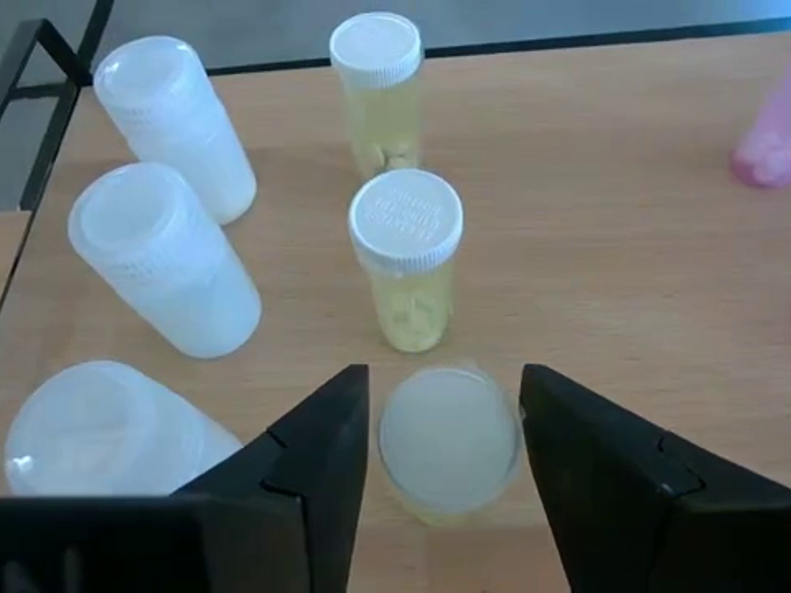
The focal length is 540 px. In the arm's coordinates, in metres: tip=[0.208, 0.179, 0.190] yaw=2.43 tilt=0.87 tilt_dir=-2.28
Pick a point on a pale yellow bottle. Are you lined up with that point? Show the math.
Pale yellow bottle: pixel (442, 443)
Where the gripper would land if lowered straight down: (443, 394)
Offset right in the image ~ -0.001 m
Offset up in the image ~ -0.011 m
Image right, in the arm's axes = (cos(yaw), sin(yaw)) = (cos(2.43), sin(2.43)) = (-0.757, 0.653)
Image up, in the arm's axes = (-sin(yaw), cos(yaw)) = (-0.653, -0.757)
Move = offset right * image right + offset up * image up = -0.001 * (-0.757, 0.653) + (-0.011) * (-0.653, -0.757) = (0.008, 0.008) m
New position = tip + move = (0.208, 0.179) + (0.008, 0.008) = (0.216, 0.187) m
Length of the move = sqrt(0.008**2 + 0.008**2) = 0.011 m
Lined up (within 0.02 m)? 0.011 < 0.02, so yes
